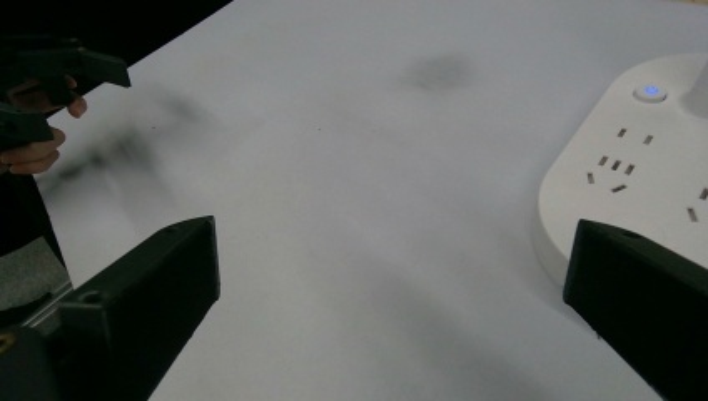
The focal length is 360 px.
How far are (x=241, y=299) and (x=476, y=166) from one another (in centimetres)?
18.4

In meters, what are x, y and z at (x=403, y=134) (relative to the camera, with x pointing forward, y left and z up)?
(0.290, -0.040, 0.052)

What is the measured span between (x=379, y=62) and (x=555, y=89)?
0.527 ft

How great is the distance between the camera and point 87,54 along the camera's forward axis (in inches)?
12.57

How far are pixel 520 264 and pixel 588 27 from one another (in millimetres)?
233

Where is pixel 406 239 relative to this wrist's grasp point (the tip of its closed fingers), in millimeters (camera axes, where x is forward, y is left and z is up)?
(121, -25, -19)

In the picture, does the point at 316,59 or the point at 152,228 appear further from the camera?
the point at 316,59

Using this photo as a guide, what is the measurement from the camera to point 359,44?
38.6 cm

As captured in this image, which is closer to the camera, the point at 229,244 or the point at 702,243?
the point at 702,243

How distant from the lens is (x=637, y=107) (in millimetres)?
209

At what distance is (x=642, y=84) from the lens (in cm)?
21.6

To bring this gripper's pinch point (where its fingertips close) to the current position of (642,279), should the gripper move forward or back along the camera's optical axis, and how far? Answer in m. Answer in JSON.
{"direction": "back", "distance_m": 0.042}

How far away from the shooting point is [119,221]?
1.072 ft

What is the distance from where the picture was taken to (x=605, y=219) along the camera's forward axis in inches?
6.91

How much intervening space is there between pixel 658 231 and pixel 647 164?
4.1cm

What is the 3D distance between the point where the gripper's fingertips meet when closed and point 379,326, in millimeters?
115

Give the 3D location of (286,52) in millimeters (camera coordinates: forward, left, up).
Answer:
(421, 78, 171)

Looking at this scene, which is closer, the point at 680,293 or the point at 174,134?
the point at 680,293

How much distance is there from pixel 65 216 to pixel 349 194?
0.29 meters

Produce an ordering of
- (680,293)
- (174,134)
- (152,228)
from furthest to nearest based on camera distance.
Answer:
(174,134) → (152,228) → (680,293)

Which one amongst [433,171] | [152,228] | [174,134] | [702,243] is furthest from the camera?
[174,134]

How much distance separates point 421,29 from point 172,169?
0.29m

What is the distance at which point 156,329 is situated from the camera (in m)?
0.07

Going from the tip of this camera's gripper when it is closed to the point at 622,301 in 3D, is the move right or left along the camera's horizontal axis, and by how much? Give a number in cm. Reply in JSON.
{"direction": "right", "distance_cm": 4.8}

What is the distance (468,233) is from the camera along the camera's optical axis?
224 mm

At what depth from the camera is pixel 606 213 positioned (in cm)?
17.7

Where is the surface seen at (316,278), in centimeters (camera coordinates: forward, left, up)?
(23.6, 2.4, -5.1)
